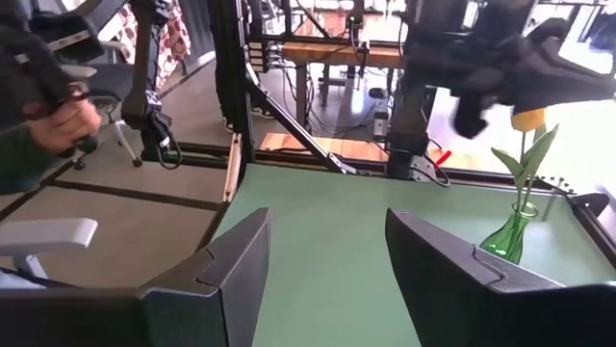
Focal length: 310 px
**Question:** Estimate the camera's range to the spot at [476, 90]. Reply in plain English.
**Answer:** I'd say 30.5 centimeters.

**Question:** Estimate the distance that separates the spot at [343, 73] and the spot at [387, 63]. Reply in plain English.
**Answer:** About 148.5 centimeters apart.

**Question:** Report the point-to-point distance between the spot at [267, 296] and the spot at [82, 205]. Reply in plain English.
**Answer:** Close to 199.1 centimeters.

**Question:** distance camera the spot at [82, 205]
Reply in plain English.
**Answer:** About 196.0 centimeters from the camera.

